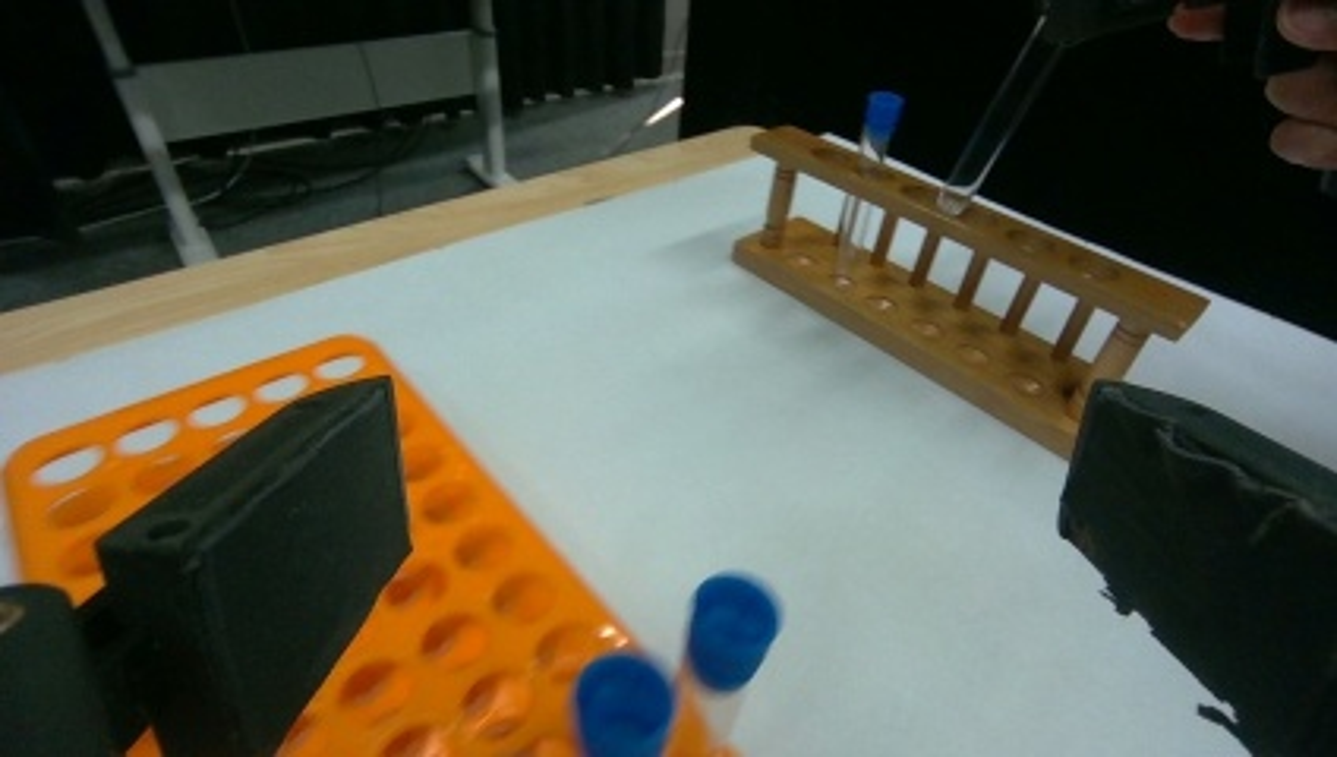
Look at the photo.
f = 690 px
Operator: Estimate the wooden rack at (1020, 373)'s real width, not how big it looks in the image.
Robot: Approx. 3.5 inches.
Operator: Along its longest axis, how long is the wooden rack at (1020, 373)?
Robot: Approx. 8.4 inches.
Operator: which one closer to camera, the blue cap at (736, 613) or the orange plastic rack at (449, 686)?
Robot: The blue cap.
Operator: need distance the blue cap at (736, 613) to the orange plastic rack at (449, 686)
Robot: Approx. 3.8 inches.
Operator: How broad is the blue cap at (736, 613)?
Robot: Approx. 0.6 inches.
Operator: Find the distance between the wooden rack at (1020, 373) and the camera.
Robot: Approx. 14.2 inches.
